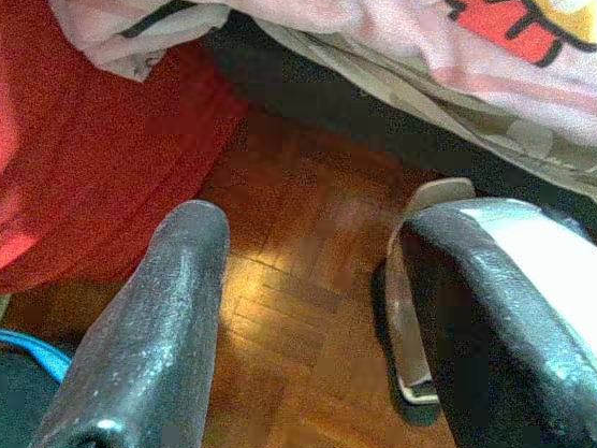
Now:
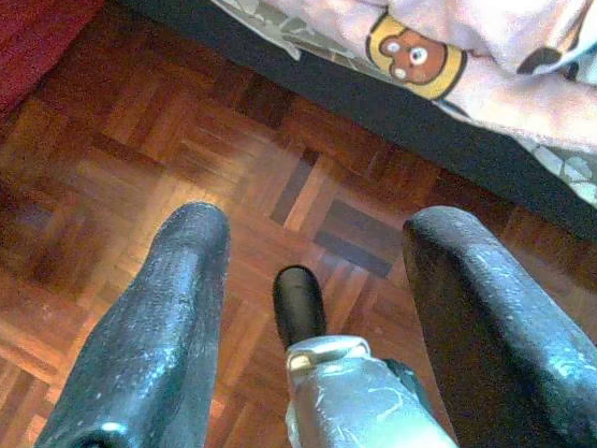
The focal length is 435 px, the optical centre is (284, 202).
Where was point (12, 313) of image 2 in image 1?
out of view
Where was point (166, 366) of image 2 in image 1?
on the gripper
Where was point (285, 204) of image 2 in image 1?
hidden
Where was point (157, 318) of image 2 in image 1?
on the gripper
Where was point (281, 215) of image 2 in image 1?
hidden
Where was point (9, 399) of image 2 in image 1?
out of view
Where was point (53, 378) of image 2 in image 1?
out of view
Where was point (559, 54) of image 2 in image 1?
out of view
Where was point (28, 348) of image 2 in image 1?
out of view
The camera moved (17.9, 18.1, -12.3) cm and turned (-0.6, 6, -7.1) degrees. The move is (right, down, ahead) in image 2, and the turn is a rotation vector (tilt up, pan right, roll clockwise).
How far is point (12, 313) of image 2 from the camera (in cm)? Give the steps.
Same point in image 1: out of view, so can't triangulate
Depth: about 68.4 cm
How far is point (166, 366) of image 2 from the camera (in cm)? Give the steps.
Same point in image 1: it moves with the camera, so can't triangulate
Depth: about 5.5 cm
